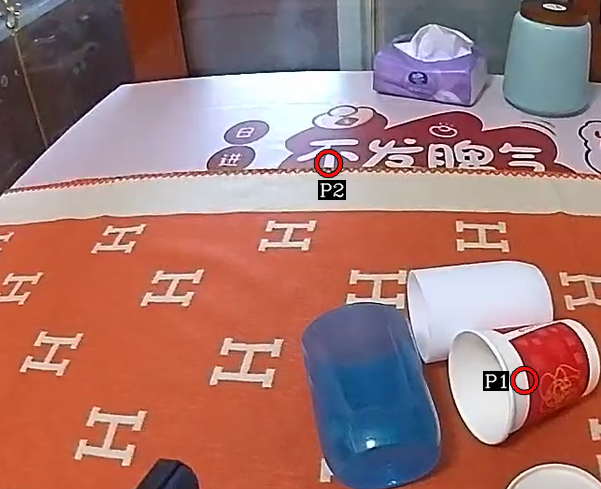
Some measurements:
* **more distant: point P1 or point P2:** point P2
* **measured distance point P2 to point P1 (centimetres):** 38.5
